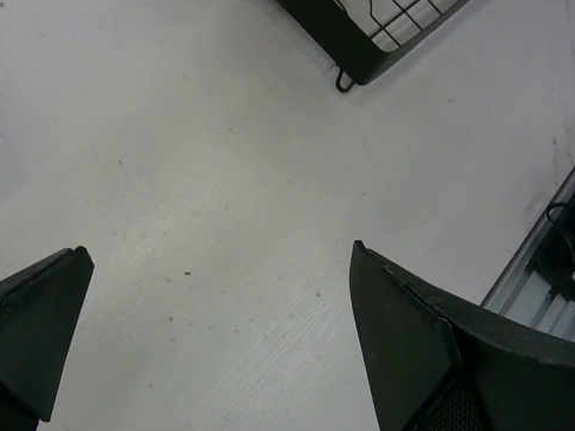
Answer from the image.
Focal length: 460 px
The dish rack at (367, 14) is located 420 mm from the end effector's fingertips.
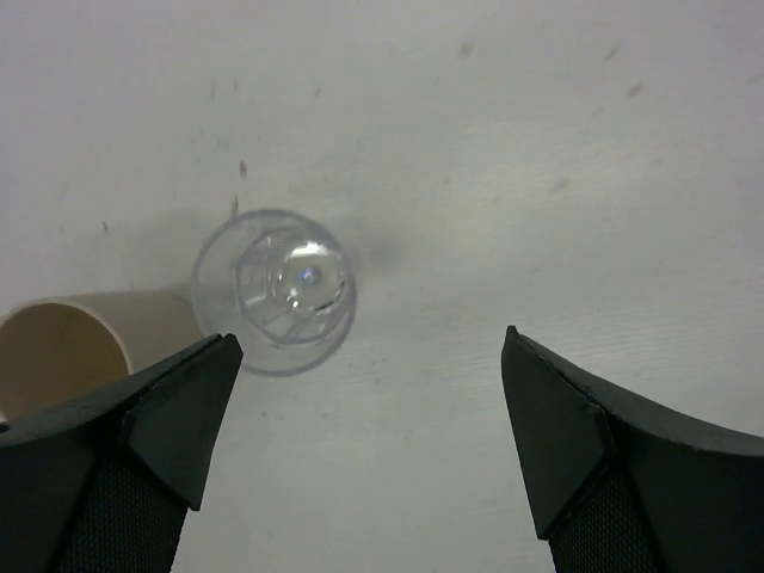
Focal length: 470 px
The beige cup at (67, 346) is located 196 mm from the end effector's fingertips.
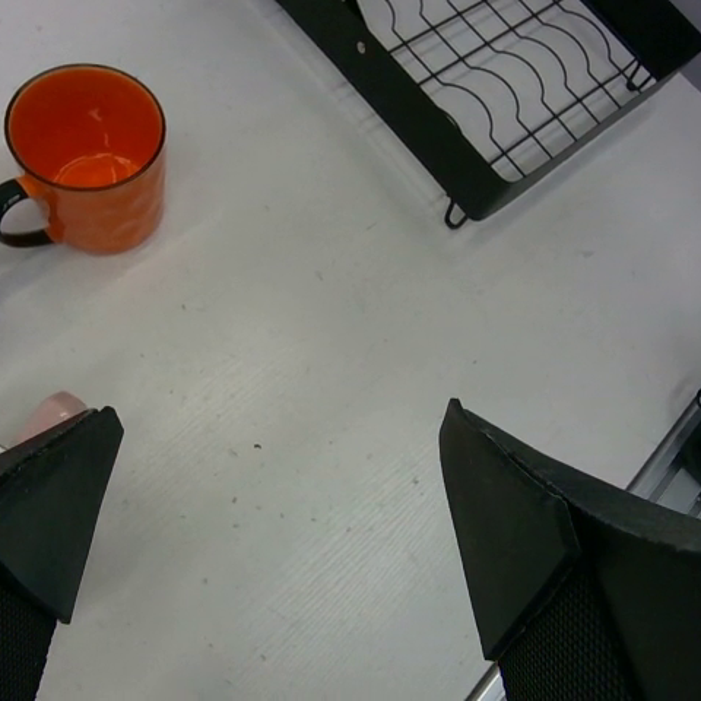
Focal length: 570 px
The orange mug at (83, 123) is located 306 mm from the end effector's fingertips.
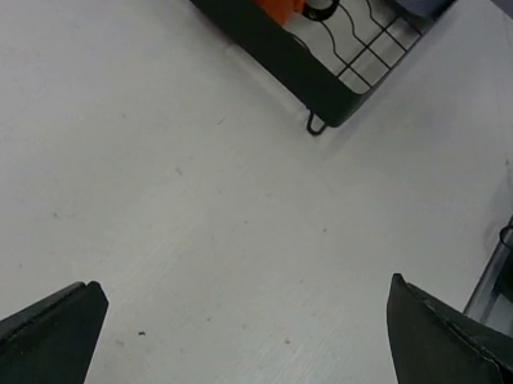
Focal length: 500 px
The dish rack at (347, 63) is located 410 mm from the end effector's fingertips.
